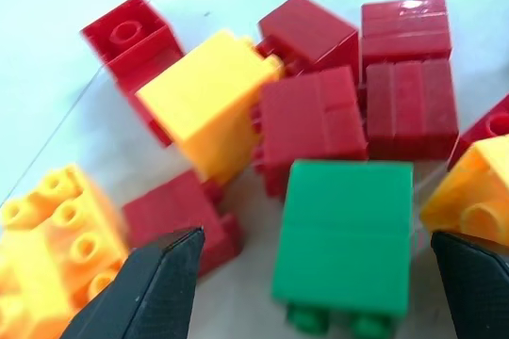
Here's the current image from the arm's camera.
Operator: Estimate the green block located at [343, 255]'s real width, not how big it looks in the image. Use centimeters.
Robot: 3.0cm
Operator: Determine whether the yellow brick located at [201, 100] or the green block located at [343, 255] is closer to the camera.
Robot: the green block
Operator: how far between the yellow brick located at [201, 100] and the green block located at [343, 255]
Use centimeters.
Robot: 6.9cm
